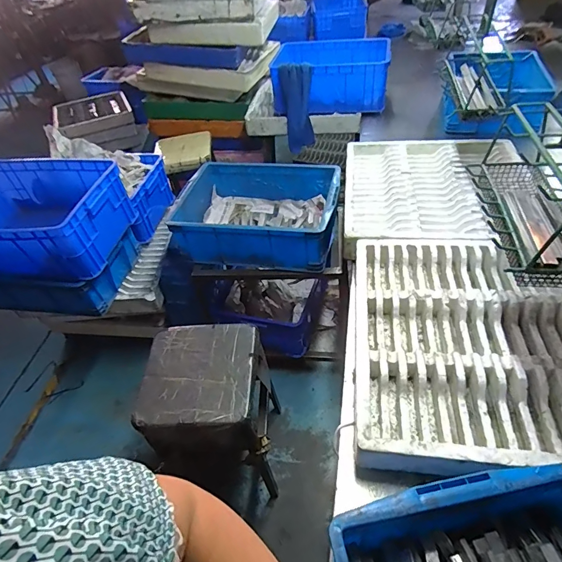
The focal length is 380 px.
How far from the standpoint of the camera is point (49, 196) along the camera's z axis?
4.309ft

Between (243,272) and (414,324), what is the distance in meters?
0.567

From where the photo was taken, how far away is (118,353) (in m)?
1.562

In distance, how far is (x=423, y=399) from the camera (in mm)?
701

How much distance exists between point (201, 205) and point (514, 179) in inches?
36.40

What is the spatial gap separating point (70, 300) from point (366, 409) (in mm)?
966

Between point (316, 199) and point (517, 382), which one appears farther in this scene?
point (316, 199)

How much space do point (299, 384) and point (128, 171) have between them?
3.483 feet

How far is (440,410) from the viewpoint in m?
0.681

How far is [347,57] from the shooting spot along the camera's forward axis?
1.737m

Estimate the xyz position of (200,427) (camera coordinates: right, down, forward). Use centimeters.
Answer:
(-18.0, 32.8, 85.2)

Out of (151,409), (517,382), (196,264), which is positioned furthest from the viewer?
(196,264)

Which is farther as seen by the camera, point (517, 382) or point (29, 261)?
point (29, 261)

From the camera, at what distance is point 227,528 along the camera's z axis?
0.352 m

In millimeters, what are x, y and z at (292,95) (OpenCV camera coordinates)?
(50, -809, 1655)

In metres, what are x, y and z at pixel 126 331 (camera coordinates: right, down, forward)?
(-0.645, 0.212, 1.585)

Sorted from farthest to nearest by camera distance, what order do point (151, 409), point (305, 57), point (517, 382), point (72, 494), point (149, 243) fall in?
point (305, 57) → point (149, 243) → point (151, 409) → point (517, 382) → point (72, 494)

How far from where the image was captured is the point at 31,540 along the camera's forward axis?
0.168 meters

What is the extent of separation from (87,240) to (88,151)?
0.507 m

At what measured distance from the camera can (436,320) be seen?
83.9 cm

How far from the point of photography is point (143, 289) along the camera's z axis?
1325 mm

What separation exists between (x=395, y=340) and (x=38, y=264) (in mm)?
1038

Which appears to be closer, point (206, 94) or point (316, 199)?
point (316, 199)
